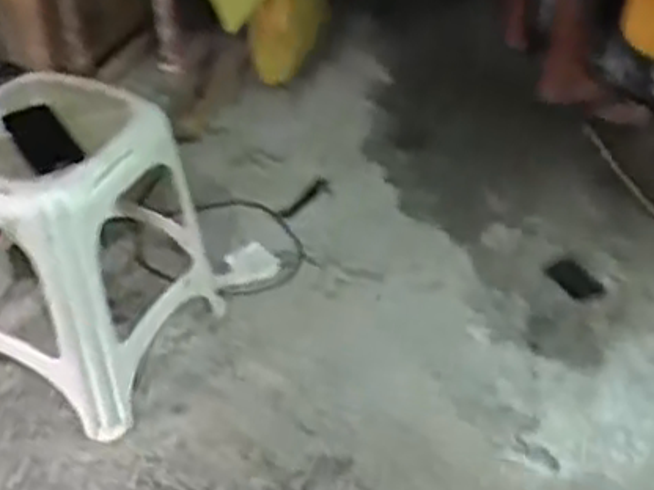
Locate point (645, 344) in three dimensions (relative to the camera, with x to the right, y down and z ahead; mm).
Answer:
(567, 178, 1751)

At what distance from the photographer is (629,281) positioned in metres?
1.815

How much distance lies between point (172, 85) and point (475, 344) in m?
0.969

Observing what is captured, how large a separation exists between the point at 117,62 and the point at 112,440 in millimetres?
997

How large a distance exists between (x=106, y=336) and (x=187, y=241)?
1.100 feet

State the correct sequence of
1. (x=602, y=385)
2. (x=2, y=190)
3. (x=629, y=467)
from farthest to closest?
(x=602, y=385) > (x=629, y=467) > (x=2, y=190)

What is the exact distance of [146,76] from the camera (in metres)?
2.276

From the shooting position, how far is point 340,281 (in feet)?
6.286

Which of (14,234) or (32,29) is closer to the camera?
(14,234)

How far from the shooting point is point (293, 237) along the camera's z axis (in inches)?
80.49

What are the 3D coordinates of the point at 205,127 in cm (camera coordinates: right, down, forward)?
(-29.9, -28.8, 237.8)

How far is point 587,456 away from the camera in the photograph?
63.09 inches

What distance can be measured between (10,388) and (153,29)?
2.733 feet

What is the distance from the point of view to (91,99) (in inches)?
60.25

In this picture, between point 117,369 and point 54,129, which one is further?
point 117,369

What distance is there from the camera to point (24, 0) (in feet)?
6.943

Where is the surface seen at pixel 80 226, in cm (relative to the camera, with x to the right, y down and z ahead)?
(-34.6, -2.5, 136.1)

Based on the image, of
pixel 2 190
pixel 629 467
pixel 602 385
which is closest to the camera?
pixel 2 190

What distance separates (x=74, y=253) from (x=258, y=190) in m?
0.743

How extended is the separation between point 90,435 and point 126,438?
2.53 inches

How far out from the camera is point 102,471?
157.2 cm

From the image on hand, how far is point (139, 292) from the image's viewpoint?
1.832 meters

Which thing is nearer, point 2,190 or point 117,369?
point 2,190
